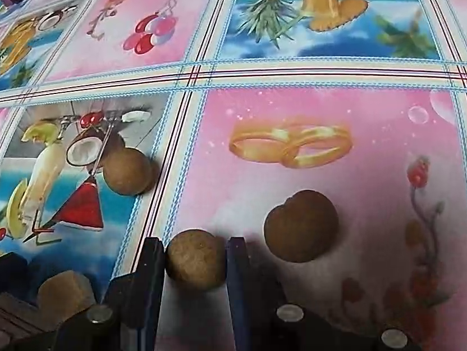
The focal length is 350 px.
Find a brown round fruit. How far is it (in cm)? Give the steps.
Position in the image: (128, 170)
Edges: (102, 171), (154, 171)
Size in pixels = 154 - 102 = 52 px
Physical size ≈ 2.2 cm
Depth = focal length * physical size / size in pixels = 350 * 2.2 / 52 = 14.8 cm
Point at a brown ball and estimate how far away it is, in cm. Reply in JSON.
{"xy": [299, 228], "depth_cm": 10.4}
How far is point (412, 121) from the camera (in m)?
0.126
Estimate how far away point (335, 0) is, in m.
0.182
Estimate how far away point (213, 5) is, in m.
0.217
